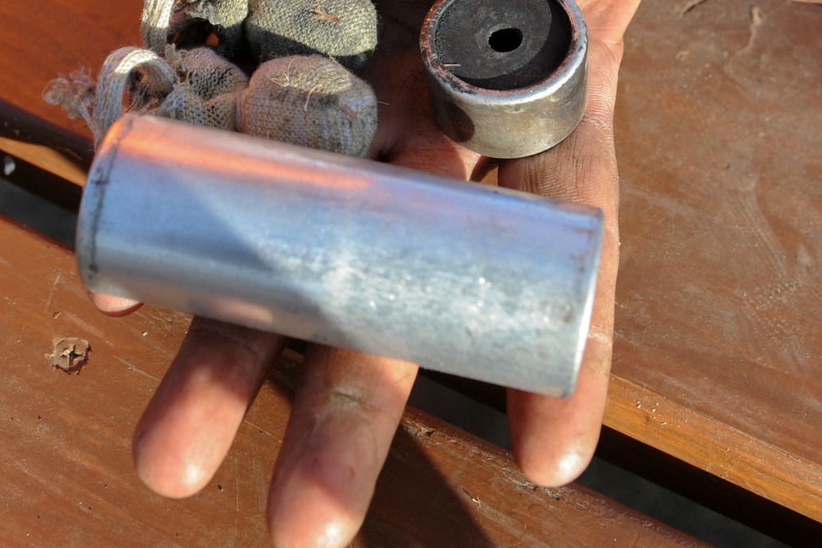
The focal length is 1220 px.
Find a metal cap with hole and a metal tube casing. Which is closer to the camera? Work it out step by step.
Metal cap with hole: pixel (506, 65), depth ≈ 28.2 cm
Metal tube casing: pixel (344, 251), depth ≈ 23.8 cm
Comparison: 23.8 < 28.2
Closer to the camera: metal tube casing
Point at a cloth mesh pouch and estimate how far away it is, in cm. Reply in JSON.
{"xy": [310, 104], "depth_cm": 26.9}
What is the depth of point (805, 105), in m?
0.332
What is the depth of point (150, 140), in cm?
24.9
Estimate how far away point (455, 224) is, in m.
0.239
